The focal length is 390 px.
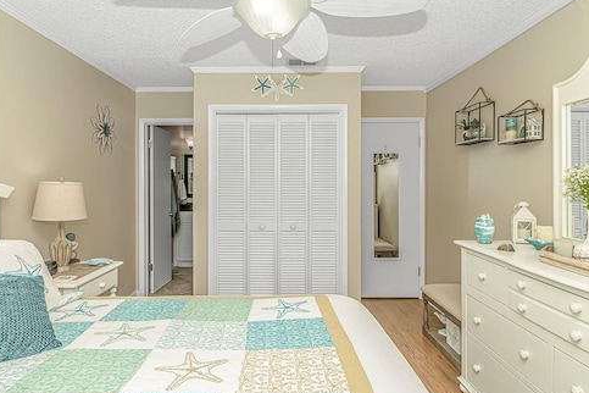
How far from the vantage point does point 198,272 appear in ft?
12.8

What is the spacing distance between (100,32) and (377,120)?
3.03 meters

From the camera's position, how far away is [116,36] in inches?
113

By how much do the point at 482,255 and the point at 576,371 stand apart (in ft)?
2.58

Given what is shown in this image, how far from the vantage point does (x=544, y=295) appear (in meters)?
1.85

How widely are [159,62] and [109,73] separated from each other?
0.64 m

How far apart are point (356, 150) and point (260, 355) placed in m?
2.68

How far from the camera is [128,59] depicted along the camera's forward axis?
341 cm

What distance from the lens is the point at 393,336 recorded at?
3598 millimetres

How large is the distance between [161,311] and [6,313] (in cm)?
68

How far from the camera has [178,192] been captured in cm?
628

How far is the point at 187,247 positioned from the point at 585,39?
18.3 feet

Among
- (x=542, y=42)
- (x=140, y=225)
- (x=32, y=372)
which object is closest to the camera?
(x=32, y=372)

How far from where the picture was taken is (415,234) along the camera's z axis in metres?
4.66

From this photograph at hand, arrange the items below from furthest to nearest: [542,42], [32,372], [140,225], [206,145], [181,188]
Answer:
[181,188]
[140,225]
[206,145]
[542,42]
[32,372]

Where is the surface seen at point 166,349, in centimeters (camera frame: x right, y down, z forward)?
(-49, 58, 148)

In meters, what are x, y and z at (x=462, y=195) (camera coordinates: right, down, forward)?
(1.62, -0.01, 3.80)

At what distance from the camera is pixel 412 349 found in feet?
10.9

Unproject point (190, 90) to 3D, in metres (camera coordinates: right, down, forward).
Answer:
(-1.24, -1.26, 4.53)

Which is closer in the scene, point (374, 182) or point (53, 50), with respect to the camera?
point (53, 50)

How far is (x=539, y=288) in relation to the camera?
6.17 feet

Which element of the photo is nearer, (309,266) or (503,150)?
(503,150)

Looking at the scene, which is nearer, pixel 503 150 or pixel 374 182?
pixel 503 150
